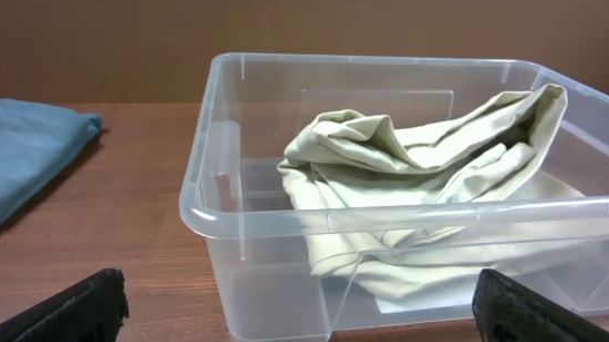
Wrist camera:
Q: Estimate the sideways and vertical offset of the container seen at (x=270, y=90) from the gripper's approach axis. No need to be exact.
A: left 4 cm / down 4 cm
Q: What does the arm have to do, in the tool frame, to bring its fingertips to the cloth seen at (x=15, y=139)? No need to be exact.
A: left 31 cm / down 8 cm / forward 28 cm
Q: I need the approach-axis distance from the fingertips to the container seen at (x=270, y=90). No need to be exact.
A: 33 cm
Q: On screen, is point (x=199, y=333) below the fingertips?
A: yes
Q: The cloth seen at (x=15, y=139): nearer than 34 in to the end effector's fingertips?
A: yes
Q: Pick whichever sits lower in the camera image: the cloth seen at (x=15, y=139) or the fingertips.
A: the fingertips
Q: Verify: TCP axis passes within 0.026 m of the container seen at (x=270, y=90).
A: no
